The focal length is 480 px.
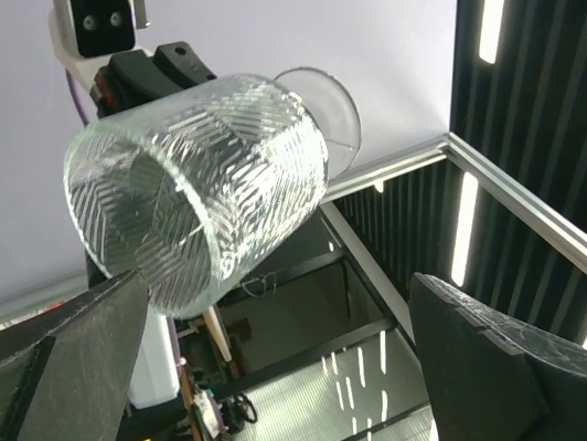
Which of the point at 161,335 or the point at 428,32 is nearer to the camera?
the point at 161,335

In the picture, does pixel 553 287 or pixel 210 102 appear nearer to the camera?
pixel 210 102

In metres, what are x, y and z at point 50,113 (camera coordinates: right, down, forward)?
(-0.323, -0.142, 0.623)

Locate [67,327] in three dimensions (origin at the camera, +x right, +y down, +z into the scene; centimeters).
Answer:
(-4.5, 2.2, 9.5)

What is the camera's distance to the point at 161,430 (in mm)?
534

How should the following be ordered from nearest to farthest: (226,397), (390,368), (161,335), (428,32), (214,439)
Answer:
1. (161,335)
2. (428,32)
3. (214,439)
4. (226,397)
5. (390,368)

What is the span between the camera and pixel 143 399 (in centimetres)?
51.6

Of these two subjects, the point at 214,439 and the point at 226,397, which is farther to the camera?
the point at 226,397

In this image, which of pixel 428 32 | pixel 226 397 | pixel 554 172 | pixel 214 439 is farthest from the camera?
pixel 226 397

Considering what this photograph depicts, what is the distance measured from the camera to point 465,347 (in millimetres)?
103

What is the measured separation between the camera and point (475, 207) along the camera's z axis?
9.955ft

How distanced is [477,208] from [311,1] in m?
2.63

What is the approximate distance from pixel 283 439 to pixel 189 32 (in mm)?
3595

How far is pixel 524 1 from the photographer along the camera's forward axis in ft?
6.96

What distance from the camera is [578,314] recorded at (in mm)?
2483

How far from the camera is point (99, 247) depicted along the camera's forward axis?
159mm

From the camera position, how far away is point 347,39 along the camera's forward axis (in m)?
0.72

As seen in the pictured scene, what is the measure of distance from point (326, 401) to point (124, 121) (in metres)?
3.99

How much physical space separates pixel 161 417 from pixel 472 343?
50.2 cm

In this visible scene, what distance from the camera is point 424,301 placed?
0.13m

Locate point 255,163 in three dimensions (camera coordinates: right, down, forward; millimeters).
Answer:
(-12, -18, 151)

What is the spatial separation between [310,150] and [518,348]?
10.6 cm

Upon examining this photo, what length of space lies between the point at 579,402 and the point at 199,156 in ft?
0.35
